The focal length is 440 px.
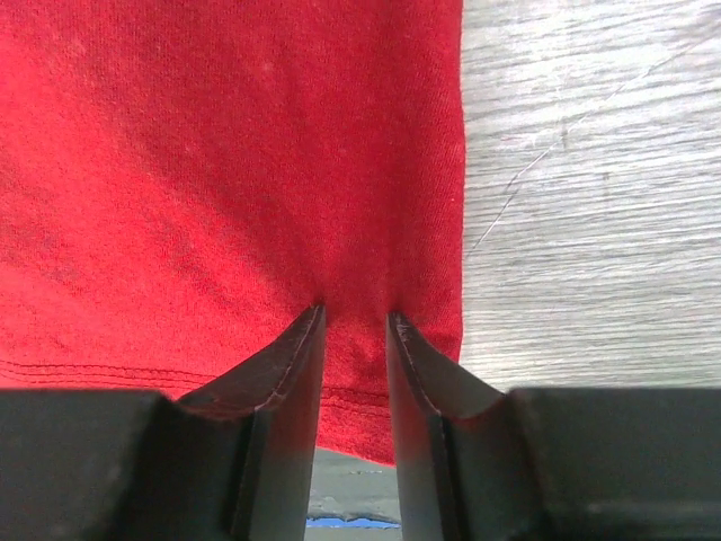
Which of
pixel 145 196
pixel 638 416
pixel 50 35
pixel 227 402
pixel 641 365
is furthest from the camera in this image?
pixel 641 365

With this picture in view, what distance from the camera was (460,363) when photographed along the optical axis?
162mm

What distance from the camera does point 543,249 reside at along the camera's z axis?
13.4 cm

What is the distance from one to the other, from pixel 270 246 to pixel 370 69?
0.057 m

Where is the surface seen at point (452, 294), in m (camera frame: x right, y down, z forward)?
(0.028, 0.008, 0.137)

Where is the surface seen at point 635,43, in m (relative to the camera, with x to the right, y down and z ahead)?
(0.064, -0.053, 0.102)

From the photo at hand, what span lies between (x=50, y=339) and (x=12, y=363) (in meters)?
0.024

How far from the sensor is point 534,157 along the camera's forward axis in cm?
11.9

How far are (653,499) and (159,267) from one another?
13.8 centimetres

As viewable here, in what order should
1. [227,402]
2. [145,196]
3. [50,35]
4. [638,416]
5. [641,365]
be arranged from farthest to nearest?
[641,365] → [145,196] → [50,35] → [227,402] → [638,416]

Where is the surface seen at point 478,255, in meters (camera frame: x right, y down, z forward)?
(0.036, -0.005, 0.137)

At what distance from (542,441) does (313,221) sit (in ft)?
0.338

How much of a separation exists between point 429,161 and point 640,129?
0.179ft

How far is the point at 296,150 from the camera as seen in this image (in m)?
0.117

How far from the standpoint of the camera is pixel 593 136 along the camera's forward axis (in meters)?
0.114

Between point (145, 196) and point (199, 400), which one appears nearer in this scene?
point (199, 400)

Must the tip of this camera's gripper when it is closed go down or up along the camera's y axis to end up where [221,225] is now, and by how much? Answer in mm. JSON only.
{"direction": "up", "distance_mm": 31}

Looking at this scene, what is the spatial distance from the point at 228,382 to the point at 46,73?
0.090 m

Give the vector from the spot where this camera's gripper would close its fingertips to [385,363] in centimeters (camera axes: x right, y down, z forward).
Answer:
(1.1, 1.4, 0.3)

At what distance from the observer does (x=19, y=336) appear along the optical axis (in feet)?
0.525

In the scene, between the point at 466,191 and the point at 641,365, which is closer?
the point at 466,191

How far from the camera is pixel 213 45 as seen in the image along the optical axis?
104 millimetres

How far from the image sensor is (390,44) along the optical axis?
10.1 centimetres

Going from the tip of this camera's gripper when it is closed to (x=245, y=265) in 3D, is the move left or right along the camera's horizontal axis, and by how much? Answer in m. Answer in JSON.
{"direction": "left", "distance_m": 0.033}

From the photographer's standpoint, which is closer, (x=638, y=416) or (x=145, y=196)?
(x=638, y=416)

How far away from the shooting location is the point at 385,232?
127 mm

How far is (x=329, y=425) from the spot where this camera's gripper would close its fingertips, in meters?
0.045
